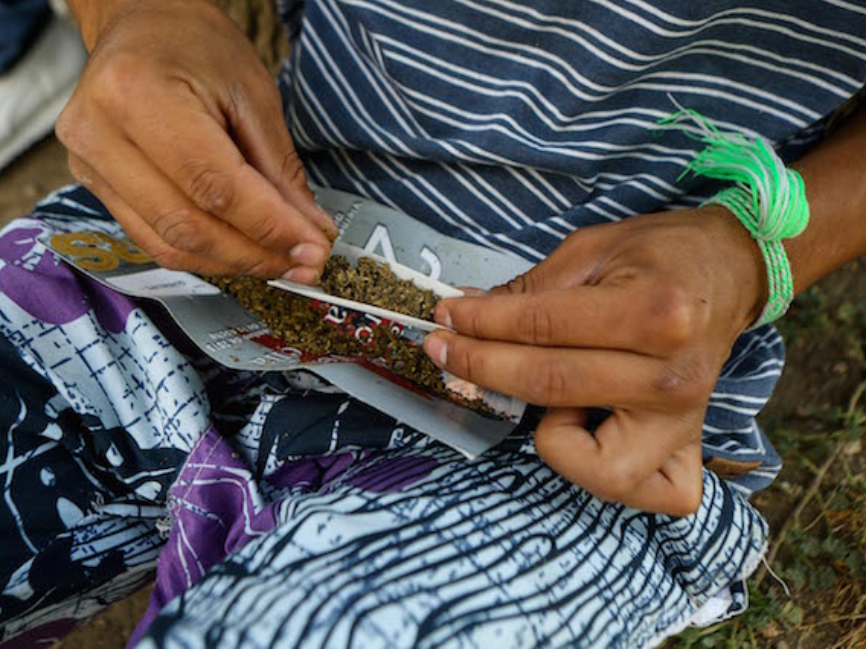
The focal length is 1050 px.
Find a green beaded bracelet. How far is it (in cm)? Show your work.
Position in the image: (752, 197)
Edges: (691, 110), (793, 296)
Size in pixels = √((793 - 691)² + (296 - 110)²) = 212 px
Actual size ≈ 9.5 cm
Distance = focal length · actual size / size in pixels = 1050 · 9.5 / 212 = 47.1 cm
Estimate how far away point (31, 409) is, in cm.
48.4
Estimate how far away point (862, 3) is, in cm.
48.7
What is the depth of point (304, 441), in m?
0.50
